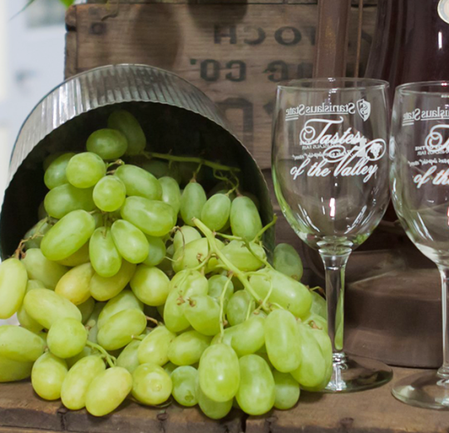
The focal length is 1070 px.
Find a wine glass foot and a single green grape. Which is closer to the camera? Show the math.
Wine glass foot: pixel (357, 374), depth ≈ 56.8 cm
Single green grape: pixel (255, 385), depth ≈ 50.7 cm
Compare the depths: 50.7 < 56.8
Answer: single green grape
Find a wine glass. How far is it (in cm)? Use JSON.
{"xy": [334, 188], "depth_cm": 53.9}
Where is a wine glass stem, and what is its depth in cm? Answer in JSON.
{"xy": [335, 300], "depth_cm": 56.7}
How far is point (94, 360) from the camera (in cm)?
54.2
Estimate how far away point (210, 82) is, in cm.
77.1
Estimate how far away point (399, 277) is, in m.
0.616
